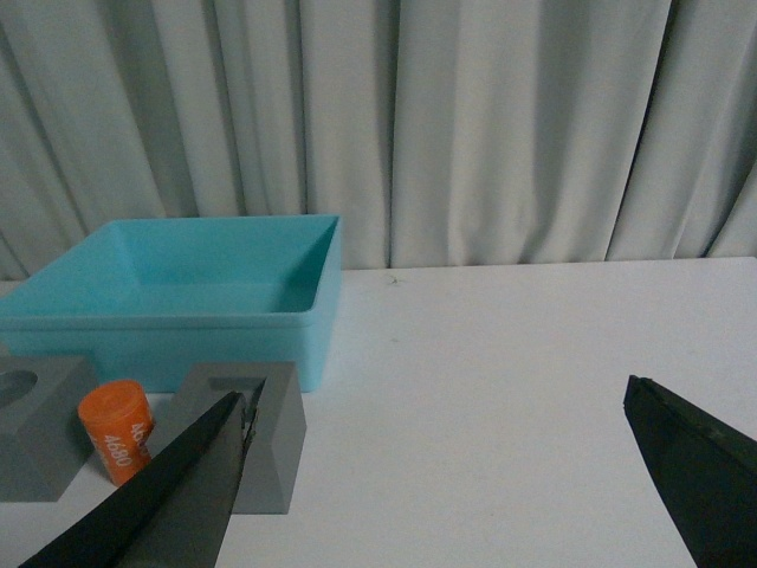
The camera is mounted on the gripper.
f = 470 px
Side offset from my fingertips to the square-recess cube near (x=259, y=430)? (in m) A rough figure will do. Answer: left by 0.09 meters
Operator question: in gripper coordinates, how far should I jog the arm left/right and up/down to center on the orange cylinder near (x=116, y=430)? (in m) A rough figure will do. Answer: left by 0.21 meters, down by 0.20 meters
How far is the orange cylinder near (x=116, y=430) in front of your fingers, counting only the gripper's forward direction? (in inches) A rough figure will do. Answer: 7 inches
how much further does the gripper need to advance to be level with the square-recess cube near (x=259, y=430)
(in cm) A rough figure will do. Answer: 16 centimeters
